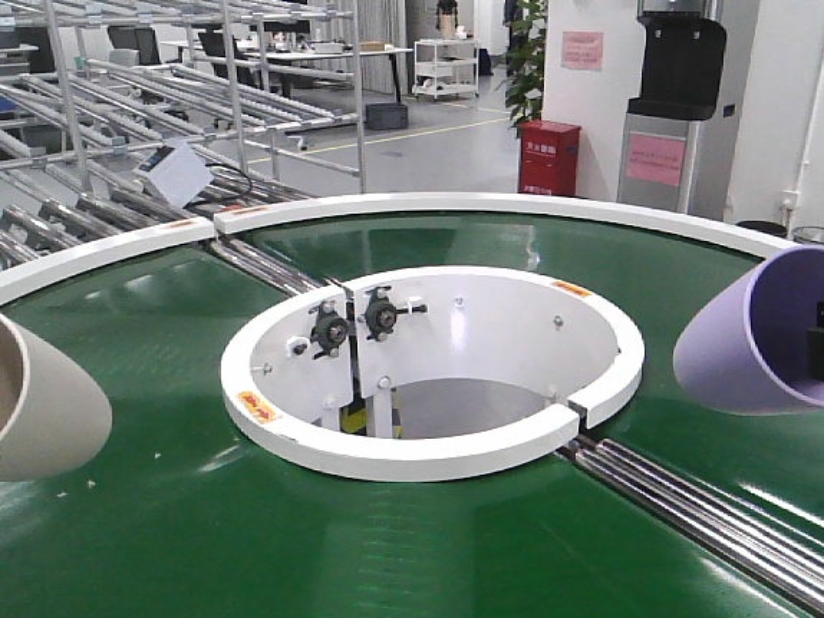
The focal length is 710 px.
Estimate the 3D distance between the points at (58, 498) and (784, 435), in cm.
90.3
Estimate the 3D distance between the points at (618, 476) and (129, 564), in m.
0.549
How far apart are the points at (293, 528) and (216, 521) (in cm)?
9.0
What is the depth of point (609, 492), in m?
0.823
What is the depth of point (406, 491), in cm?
81.0
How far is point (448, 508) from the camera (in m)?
0.790
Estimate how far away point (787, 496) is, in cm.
81.4
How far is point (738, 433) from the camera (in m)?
0.931
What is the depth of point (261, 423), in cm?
88.3
